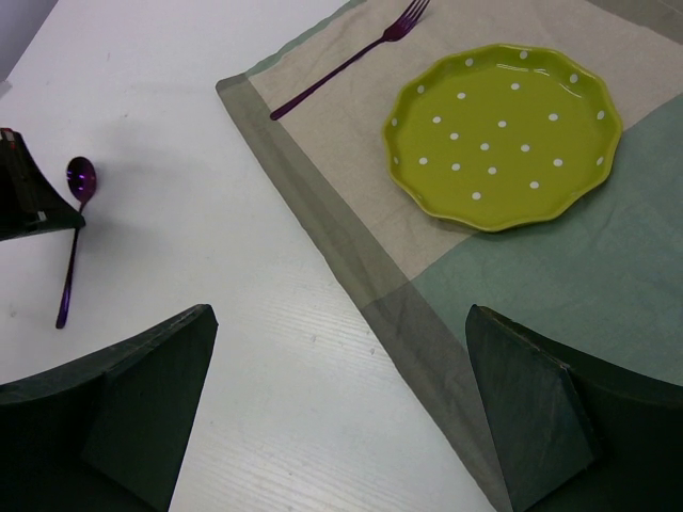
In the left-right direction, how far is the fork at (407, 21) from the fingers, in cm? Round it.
Approximately 7 cm to the right.
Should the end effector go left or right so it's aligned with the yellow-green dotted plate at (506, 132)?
Pretty sure it's right.
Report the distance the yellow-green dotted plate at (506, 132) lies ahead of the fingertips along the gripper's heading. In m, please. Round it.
Still 0.25 m.
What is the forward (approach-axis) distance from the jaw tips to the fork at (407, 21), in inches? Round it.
Roughly 16 in ahead of the tips.
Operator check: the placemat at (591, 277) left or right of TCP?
Going by the photo, right.
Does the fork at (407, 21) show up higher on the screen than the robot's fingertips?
Yes.
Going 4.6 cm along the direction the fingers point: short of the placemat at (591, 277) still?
Yes.
